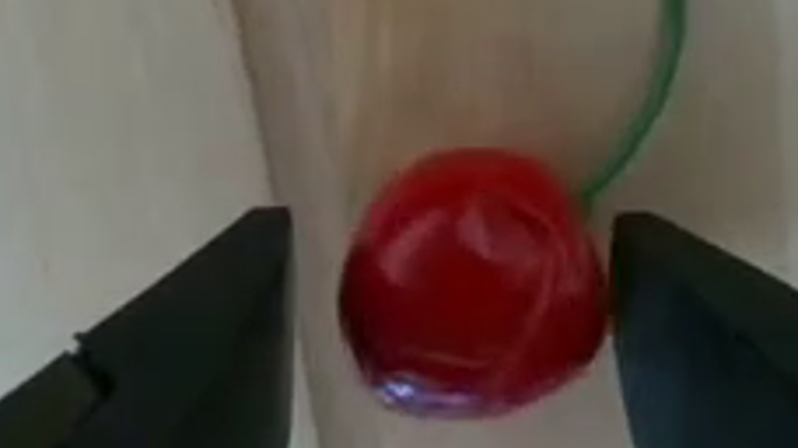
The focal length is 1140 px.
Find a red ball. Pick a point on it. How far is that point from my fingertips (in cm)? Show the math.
Where the fingertips would meet: at (457, 259), depth ~ 11.0 cm
Red ball: at (470, 271), depth ~ 10.0 cm
Forward = object depth - fingertip depth = 10.0 - 11.0 = -1.0 cm
Right of the fingertips ~ 0.0 cm
Down from the fingertips ~ -0.1 cm
Straight-line distance = sqrt(forward**2 + right**2 + down**2) = sqrt((-1.0)**2 + 0.0**2 + (-0.1)**2) = 1.0 cm
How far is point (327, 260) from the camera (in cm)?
11.9
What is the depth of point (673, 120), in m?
0.114
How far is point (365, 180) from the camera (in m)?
0.117
